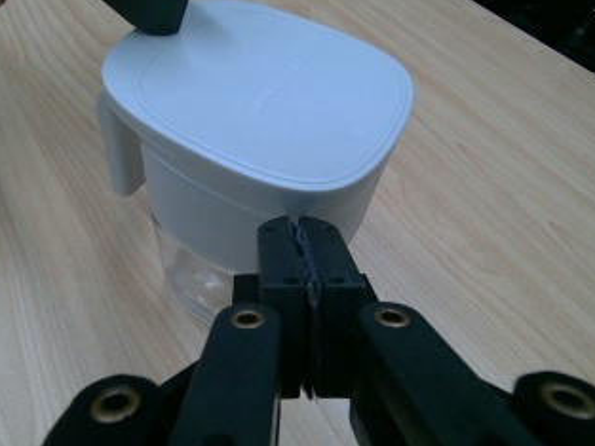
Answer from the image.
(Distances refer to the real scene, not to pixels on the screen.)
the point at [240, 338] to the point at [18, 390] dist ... 15.5 centimeters
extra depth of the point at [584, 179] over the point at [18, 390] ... 13.8 centimeters
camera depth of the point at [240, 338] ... 6.4 centimeters
